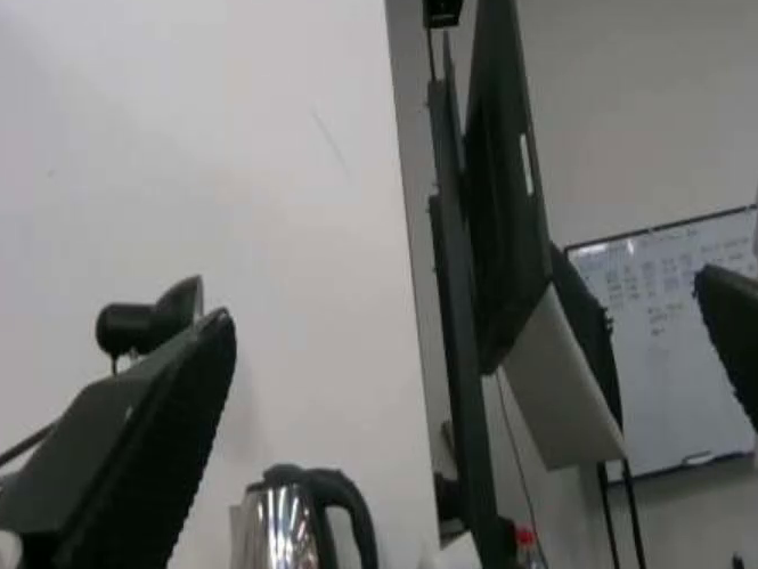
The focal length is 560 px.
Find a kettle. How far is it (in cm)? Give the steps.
Pixel: (298, 562)
Edge pixels: (230, 562), (377, 562)
Apparent size = 377 - 230 = 147 px
True size ≈ 21.6 cm
Distance = focal length * true size / apparent size = 560 * 21.6 / 147 = 82.3 cm
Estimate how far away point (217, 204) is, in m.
1.047
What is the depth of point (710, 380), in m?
2.808
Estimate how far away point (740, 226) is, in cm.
291.9
